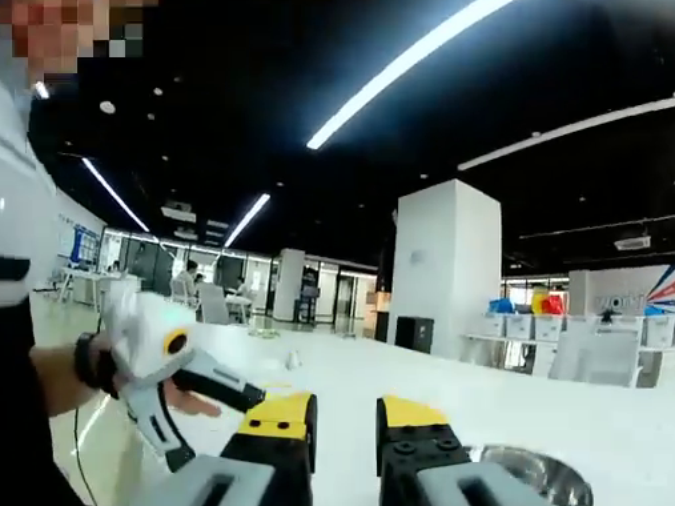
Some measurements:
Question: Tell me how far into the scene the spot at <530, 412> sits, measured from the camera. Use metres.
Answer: 0.49 m

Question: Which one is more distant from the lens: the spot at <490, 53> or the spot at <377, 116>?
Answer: The spot at <377, 116>

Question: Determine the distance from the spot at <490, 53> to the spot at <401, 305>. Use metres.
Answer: 2.86 m

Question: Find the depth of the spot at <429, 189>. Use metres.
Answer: 3.35 m

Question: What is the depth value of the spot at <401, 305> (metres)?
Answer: 3.34 m

